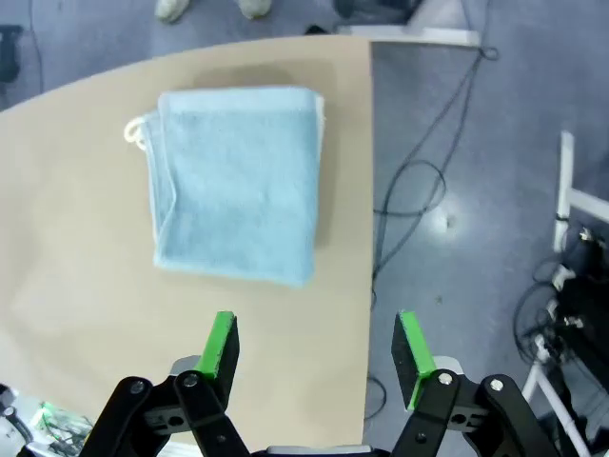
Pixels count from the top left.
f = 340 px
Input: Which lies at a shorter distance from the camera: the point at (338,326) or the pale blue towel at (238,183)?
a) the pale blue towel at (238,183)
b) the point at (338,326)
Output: a
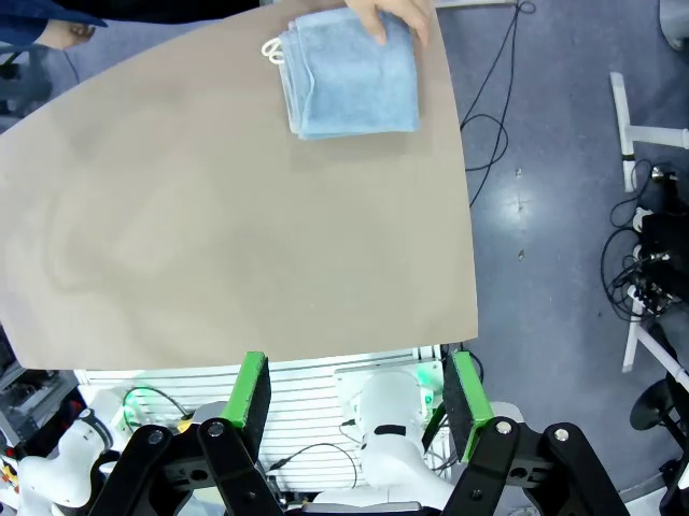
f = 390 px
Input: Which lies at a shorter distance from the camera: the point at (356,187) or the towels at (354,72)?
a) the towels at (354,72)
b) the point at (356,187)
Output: a
